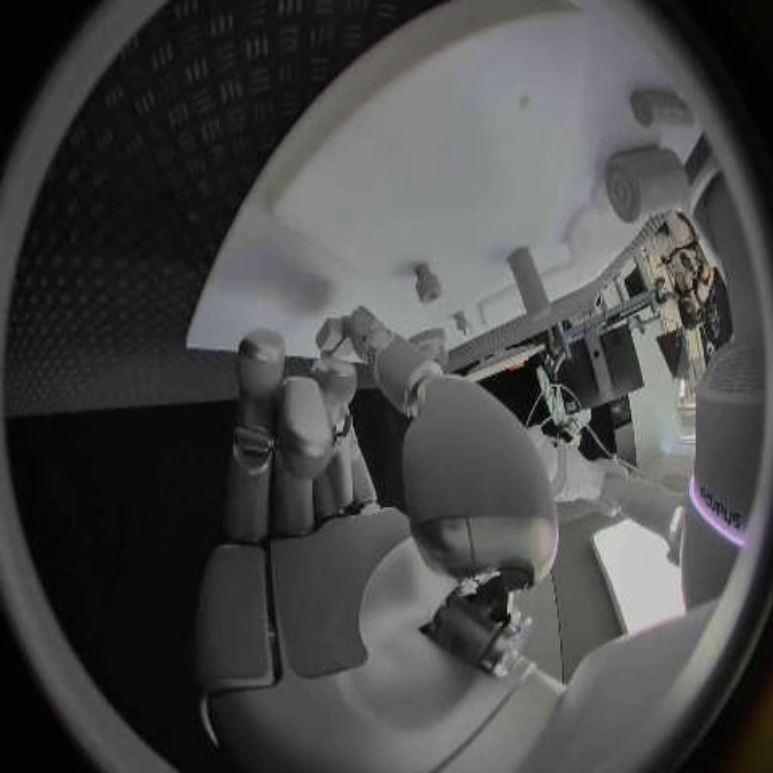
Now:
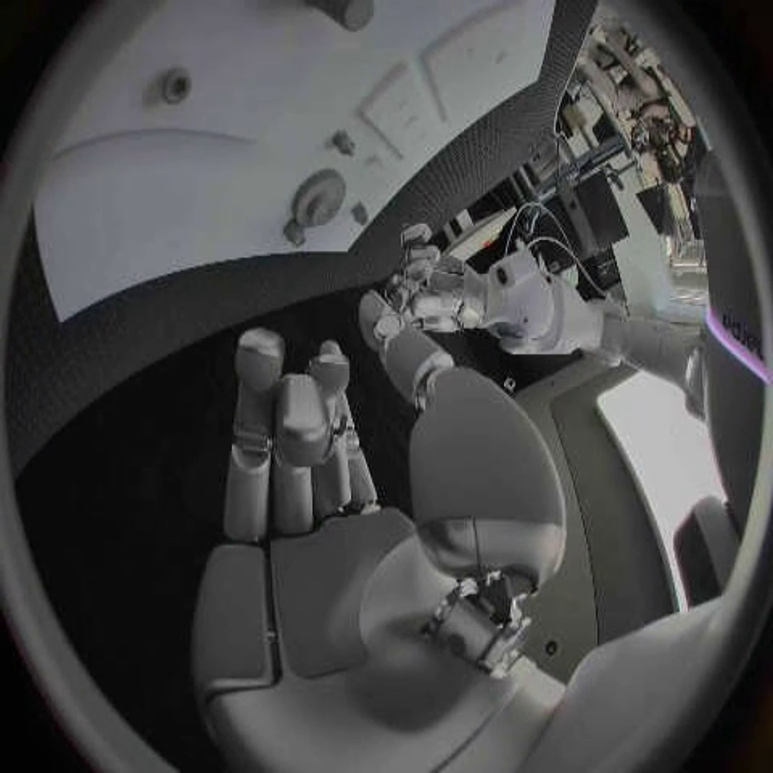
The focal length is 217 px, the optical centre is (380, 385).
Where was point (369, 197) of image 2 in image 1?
[448, 342]
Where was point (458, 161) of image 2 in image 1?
[516, 323]
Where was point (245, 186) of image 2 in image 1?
[387, 325]
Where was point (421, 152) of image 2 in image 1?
[496, 320]
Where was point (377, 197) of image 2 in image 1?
[453, 342]
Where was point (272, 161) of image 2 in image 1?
[413, 317]
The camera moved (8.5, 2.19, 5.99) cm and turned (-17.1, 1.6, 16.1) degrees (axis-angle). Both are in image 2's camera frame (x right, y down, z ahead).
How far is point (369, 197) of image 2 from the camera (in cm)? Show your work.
In image 1: (448, 342)
Lens distortion: too large to triangulate
Estimated depth: about 25.5 cm
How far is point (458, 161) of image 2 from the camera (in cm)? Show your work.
In image 1: (516, 323)
Lens distortion: too large to triangulate
Estimated depth: about 28.7 cm
